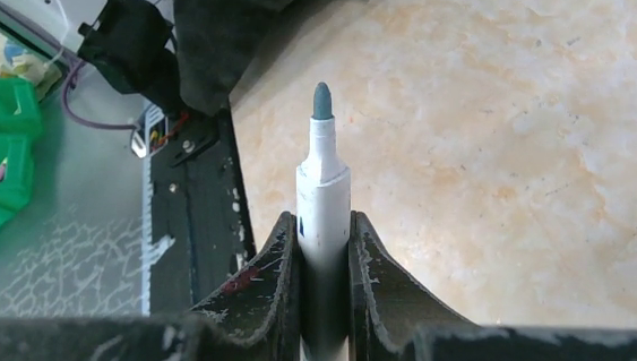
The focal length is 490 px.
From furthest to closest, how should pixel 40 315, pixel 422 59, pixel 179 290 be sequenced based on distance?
pixel 40 315 > pixel 179 290 > pixel 422 59

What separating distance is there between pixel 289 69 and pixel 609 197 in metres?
0.349

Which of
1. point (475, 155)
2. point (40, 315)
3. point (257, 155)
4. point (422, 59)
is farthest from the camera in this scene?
point (40, 315)

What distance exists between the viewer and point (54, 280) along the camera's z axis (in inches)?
23.35

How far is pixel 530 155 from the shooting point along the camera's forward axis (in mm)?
334

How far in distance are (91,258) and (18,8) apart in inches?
10.79

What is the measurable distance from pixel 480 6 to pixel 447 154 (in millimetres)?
149

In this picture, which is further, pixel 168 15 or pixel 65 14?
pixel 168 15

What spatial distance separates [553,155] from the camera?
1.062ft

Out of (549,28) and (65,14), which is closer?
(549,28)

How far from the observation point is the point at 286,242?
11.6cm

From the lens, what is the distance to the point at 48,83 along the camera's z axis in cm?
87.3

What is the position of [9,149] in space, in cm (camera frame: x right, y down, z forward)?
(-45.9, -4.6, 74.5)

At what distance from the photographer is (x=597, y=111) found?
31.9 cm

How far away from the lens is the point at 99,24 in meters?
0.489

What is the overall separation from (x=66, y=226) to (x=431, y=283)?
0.498 metres

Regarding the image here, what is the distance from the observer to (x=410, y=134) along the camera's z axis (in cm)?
40.1

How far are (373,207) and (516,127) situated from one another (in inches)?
4.88

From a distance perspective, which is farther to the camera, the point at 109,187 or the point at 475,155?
the point at 109,187

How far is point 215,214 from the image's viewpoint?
49.1cm

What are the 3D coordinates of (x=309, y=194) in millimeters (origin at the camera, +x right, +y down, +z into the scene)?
(-2, 3, 109)

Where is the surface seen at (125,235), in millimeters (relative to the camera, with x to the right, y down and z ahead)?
(-213, 61, 555)

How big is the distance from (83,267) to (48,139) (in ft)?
1.066
